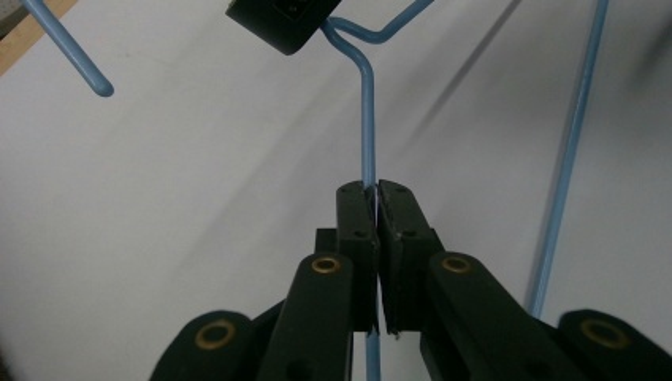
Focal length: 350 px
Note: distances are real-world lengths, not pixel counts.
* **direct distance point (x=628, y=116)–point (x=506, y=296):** 14.0 cm
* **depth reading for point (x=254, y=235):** 17.5 cm
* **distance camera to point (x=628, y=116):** 14.9 cm
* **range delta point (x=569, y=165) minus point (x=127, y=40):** -10.9 cm
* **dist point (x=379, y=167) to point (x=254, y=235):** 7.2 cm
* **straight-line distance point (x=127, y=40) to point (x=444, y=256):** 28.7 cm
